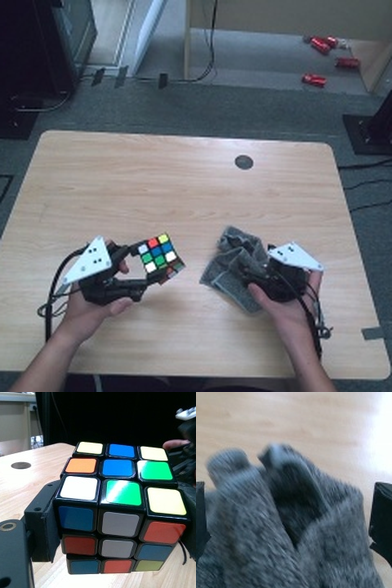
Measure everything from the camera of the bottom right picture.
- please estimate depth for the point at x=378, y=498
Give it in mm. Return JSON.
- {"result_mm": 96}
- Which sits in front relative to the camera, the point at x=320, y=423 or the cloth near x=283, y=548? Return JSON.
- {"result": "cloth near x=283, y=548"}
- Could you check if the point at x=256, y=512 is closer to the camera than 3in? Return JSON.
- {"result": false}
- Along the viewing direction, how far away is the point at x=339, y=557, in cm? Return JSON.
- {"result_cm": 11.2}
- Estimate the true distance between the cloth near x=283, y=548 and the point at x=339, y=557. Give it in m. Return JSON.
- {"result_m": 0.029}
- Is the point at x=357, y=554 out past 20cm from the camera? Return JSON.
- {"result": false}
